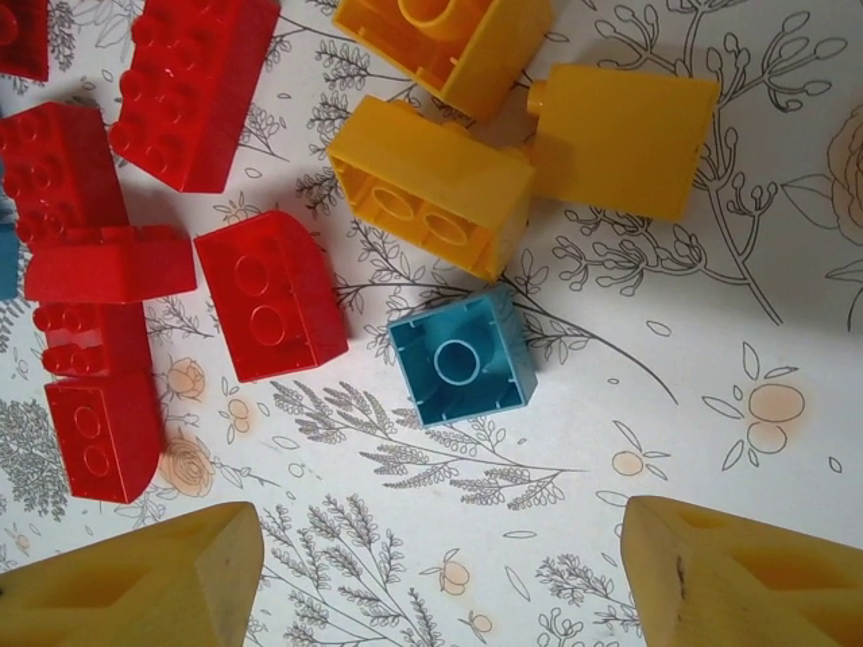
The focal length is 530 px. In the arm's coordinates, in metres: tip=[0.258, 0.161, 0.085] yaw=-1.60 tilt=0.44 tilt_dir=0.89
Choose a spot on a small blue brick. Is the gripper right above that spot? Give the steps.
Small blue brick: at (4, 263)
Where the gripper would land: (506, 423)
Gap right in the image ≈ -0.219 m
Gap up in the image ≈ 0.041 m
Image right, in the arm's axes = (cos(yaw), sin(yaw)) = (cos(-1.60), sin(-1.60)) = (-0.029, -1.000)
Image up, in the arm's axes = (-sin(yaw), cos(yaw)) = (1.000, -0.029)
Move = gap right · image right + gap up · image up = -0.219 · (-0.029, -1.000) + 0.041 · (1.000, -0.029) = (0.047, 0.218) m
Goal = tip + move = (0.258, 0.161) + (0.047, 0.218) = (0.305, 0.379) m
Distance to move = √(0.047² + 0.218²) = 0.223 m
Lined up (within 0.02 m)? 0.223 ≥ 0.02, so no
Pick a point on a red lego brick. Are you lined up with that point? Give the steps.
Red lego brick: at (264, 266)
Where the gripper would land: (506, 423)
Gap right in the image ≈ -0.074 m
Gap up in the image ≈ 0.042 m
Image right, in the arm's axes = (cos(yaw), sin(yaw)) = (cos(-1.60), sin(-1.60)) = (-0.029, -1.000)
Image up, in the arm's axes = (-sin(yaw), cos(yaw)) = (1.000, -0.029)
Move = gap right · image right + gap up · image up = -0.074 · (-0.029, -1.000) + 0.042 · (1.000, -0.029) = (0.044, 0.073) m
Goal = tip + move = (0.258, 0.161) + (0.044, 0.073) = (0.302, 0.234) m
Distance to move = √(0.044² + 0.073²) = 0.085 m
Lined up (within 0.02 m)? 0.085 ≥ 0.02, so no
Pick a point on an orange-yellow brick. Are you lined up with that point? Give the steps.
Orange-yellow brick: at (465, 50)
Where the gripper would land: (506, 423)
Gap right in the image ≈ -0.005 m
Gap up in the image ≈ 0.087 m
Image right, in the arm's axes = (cos(yaw), sin(yaw)) = (cos(-1.60), sin(-1.60)) = (-0.029, -1.000)
Image up, in the arm's axes = (-sin(yaw), cos(yaw)) = (1.000, -0.029)
Move = gap right · image right + gap up · image up = -0.005 · (-0.029, -1.000) + 0.087 · (1.000, -0.029) = (0.087, 0.002) m
Goal = tip + move = (0.258, 0.161) + (0.087, 0.002) = (0.345, 0.163) m
Distance to move = √(0.087² + 0.002²) = 0.087 m
Lined up (within 0.02 m)? 0.087 ≥ 0.02, so no
